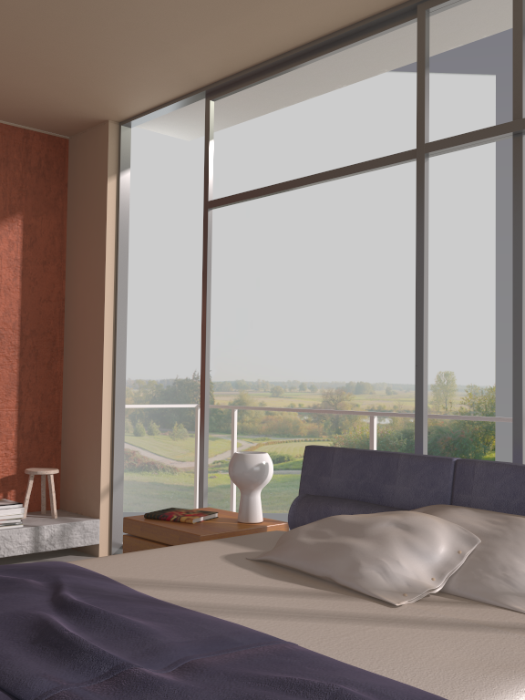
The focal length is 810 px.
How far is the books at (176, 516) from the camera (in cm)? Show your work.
Endpoints: (146, 512), (215, 518)
Actual span: about 35.0 cm
Span in the image = sqrt((215 - 146)^2 + (518 - 512)^2) = 69 px
Depth = focal length * actual span / span in the image = 810 * 35.0 / 69 = 410.9 cm
